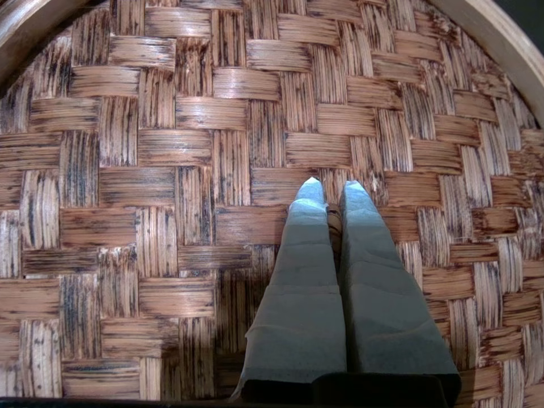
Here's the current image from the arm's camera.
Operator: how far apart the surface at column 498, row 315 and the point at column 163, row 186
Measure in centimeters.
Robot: 13.6 cm
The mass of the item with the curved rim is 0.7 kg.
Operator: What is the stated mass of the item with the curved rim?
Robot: 0.7 kg
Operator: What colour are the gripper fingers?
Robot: Pale bluish grey
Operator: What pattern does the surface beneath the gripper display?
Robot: It displays a basket weave of flat strips crossing over and under one another, with dark streaks.
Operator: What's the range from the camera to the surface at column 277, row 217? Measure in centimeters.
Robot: 12.7 cm
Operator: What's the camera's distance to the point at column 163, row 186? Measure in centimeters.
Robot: 12.4 cm
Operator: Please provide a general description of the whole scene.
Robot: Two tapered gripper fingers reach up from the bottom edge of the view, lying side by side over a broad surface. A curved rim borders that surface at the upper corners. No separate object is plainly visible on the surface.
